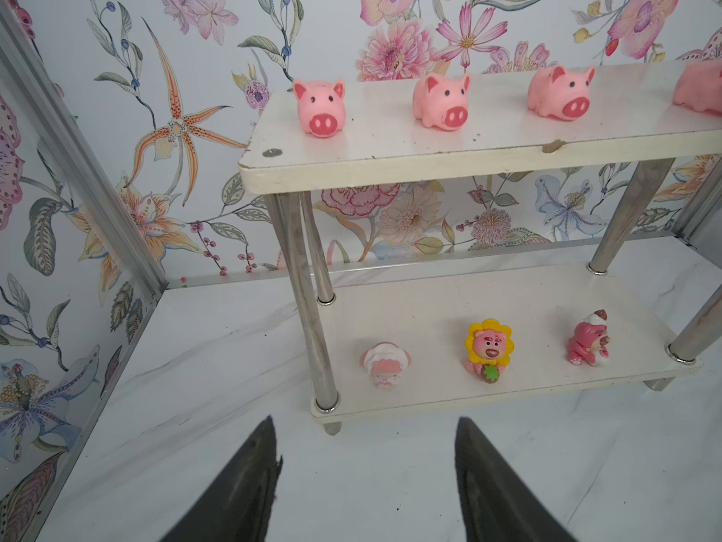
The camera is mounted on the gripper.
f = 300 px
Prompt: If the robot visits the pink pig near (318, 95) first and then the chrome shelf leg near (652, 170), which way does it travel between them, left or right?
Response: right

Prompt: If the two were slid sideways, each keeping its distance from the camera, until they overlapped in the picture, which of the pink pig near (318, 95) or the chrome shelf leg near (652, 170) would be on top?
Response: the pink pig

Prompt: To find the chrome shelf leg near (652, 170) in the image after spotting the pink pig near (318, 95), should I look right or left?
Response: right

